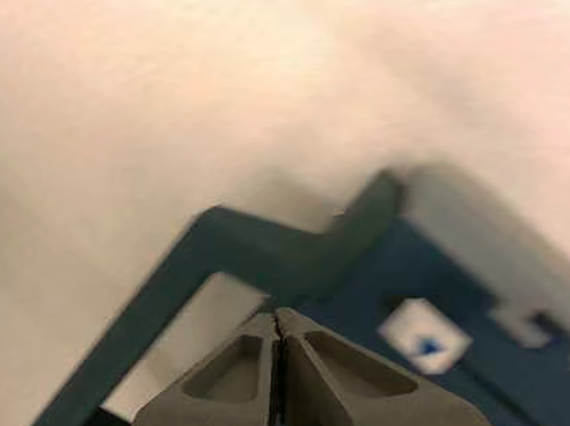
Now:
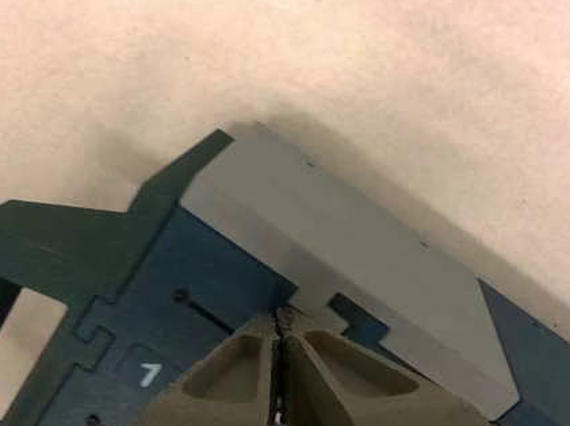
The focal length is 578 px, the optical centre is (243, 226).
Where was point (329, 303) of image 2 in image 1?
[534, 319]
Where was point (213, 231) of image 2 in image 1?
[431, 243]
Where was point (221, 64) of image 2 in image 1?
[387, 112]
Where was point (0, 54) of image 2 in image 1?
[181, 85]
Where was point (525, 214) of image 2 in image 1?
out of view
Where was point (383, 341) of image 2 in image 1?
out of view
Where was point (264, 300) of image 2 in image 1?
[468, 309]
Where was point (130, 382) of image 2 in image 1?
hidden
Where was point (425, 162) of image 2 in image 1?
[567, 217]
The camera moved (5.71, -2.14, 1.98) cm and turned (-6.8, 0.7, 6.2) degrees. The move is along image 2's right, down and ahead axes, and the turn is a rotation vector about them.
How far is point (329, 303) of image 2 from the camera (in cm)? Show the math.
In image 1: (534, 319)
Lens distortion: small
With the camera's turn undone = (534, 319) rotated by (6.8, -0.7, -6.2) degrees = (527, 218)
Disparity in x = 527 - 329 = 198 px
Pixels from centre = 527 - 243 = 284 px
Depth = (focal length · move right - pixels from centre · move ahead) / disparity = (578 · 5.71 - 284 · 1.98) / 198 = (3300.38 - 562.32) / 198 = 2738.06 / 198 = 13.8 cm
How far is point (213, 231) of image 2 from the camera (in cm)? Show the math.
In image 1: (431, 243)
Lens distortion: small
With the camera's turn undone = (431, 243) rotated by (6.8, -0.7, -6.2) degrees = (421, 154)
Disparity in x = 421 - 213 = 208 px
Pixels from centre = 421 - 243 = 178 px
Depth = (focal length · move right - pixels from centre · move ahead) / disparity = (578 · 5.71 - 178 · 1.98) / 208 = (3300.38 - 352.44) / 208 = 2947.94 / 208 = 14.2 cm
